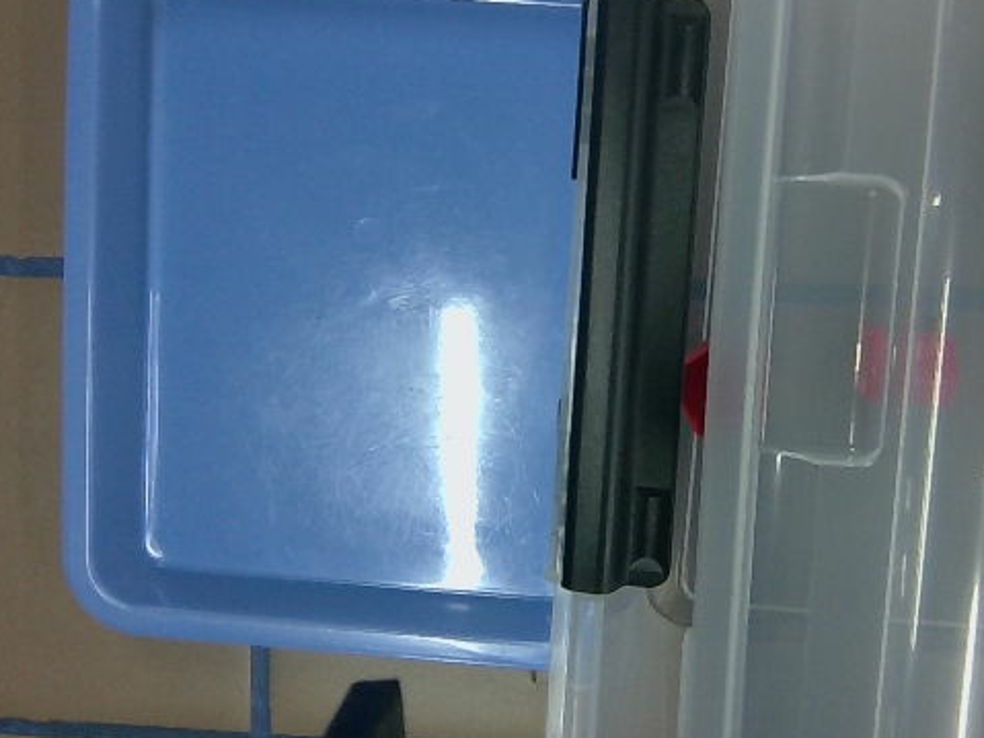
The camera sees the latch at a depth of 28 cm.
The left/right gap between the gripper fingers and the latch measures 1 cm left.
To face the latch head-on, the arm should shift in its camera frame up.
